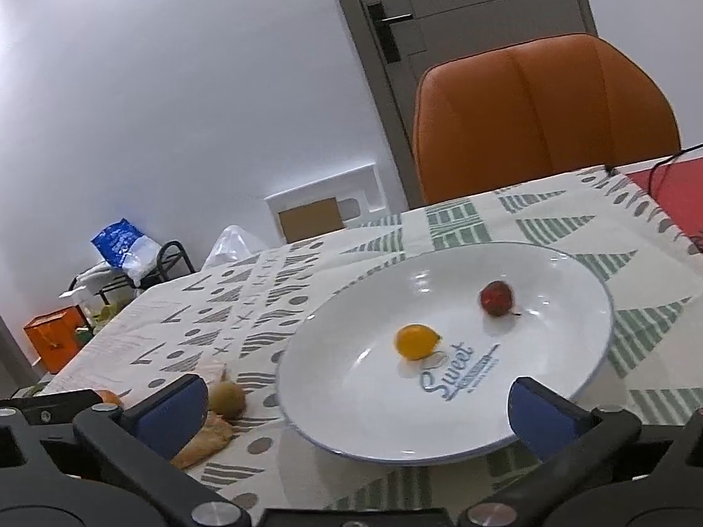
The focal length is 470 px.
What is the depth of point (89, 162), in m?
1.90
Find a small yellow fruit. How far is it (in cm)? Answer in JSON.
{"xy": [417, 340], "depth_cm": 29.9}
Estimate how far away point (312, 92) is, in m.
1.68
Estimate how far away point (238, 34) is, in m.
1.61
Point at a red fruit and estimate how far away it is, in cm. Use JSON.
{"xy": [497, 295], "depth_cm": 30.4}
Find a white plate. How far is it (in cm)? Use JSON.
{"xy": [350, 395], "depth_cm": 29.4}
